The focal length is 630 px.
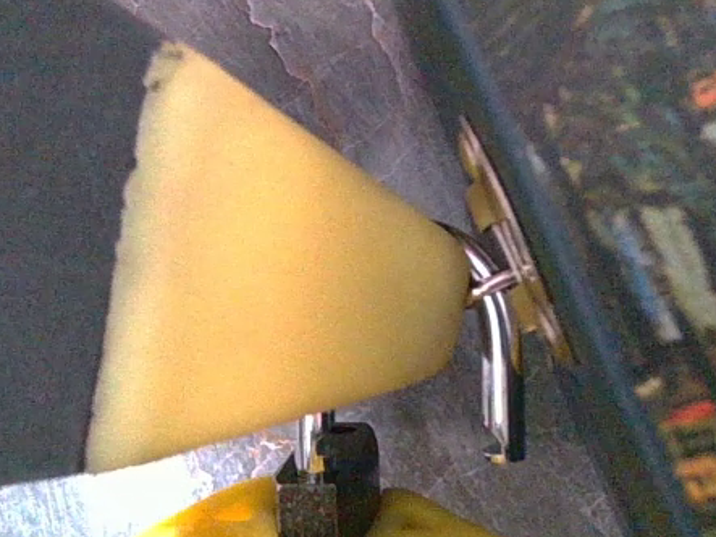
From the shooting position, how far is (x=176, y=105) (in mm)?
49

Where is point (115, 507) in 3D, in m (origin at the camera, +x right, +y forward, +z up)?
(-0.049, 0.125, -0.048)

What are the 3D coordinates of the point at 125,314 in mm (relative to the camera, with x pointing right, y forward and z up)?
(-18, 49, -4)

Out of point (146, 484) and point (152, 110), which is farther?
point (146, 484)

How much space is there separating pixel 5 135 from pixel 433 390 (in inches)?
3.37

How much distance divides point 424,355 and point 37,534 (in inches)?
4.09

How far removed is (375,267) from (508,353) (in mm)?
23

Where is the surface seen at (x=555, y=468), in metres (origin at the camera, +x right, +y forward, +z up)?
(0.034, 0.108, -0.034)

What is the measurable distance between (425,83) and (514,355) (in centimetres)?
6.8

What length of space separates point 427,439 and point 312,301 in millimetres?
64

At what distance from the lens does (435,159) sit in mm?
123

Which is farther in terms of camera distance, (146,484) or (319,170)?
(146,484)

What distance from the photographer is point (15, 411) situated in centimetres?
4.8

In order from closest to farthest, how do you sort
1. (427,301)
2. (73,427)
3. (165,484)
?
1. (73,427)
2. (427,301)
3. (165,484)

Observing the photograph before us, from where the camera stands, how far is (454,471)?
4.39 inches

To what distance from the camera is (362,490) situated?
0.078 metres

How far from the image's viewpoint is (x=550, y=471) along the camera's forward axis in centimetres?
10.8

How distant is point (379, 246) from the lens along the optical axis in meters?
0.063

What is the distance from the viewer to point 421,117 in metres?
0.125

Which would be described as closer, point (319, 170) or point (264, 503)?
point (319, 170)

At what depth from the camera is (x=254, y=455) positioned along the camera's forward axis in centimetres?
12.0

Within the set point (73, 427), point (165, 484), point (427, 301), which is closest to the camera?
point (73, 427)
